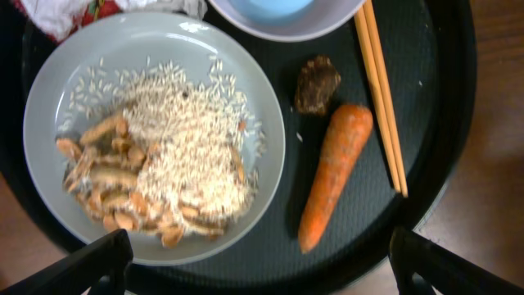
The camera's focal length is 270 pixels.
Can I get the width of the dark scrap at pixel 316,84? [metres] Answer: The dark scrap at pixel 316,84: about 0.030 m.
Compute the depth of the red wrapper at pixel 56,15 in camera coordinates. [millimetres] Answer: The red wrapper at pixel 56,15 sits about 181 mm away.
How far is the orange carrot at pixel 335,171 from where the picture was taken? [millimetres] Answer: About 202 mm from the camera.
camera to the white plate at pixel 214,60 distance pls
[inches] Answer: Its depth is about 8.0 in.
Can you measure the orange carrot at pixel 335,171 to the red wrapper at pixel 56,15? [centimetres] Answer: Approximately 22.6 cm.
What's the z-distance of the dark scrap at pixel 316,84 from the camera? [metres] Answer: Looks like 0.195 m.
